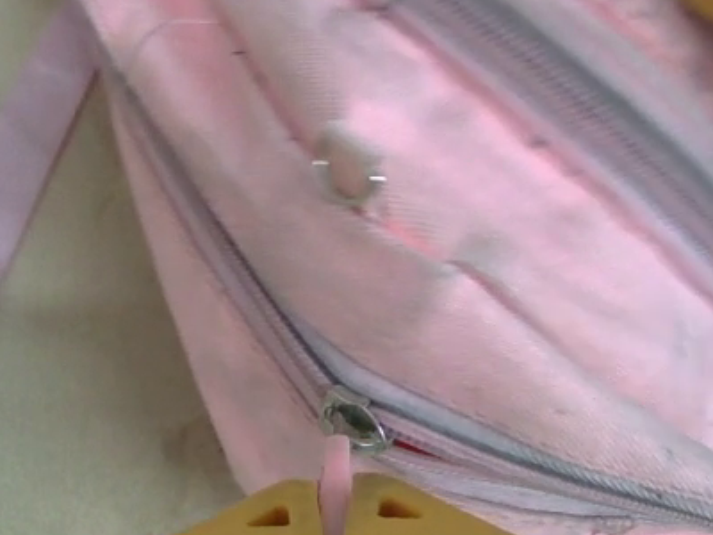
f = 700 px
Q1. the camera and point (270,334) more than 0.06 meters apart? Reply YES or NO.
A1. YES

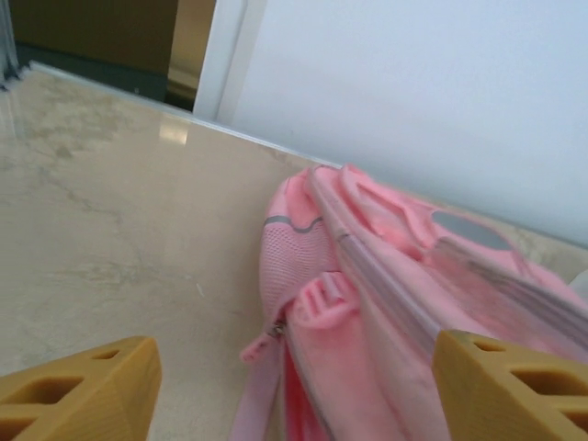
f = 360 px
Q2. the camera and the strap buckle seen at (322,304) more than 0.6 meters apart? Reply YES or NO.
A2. NO

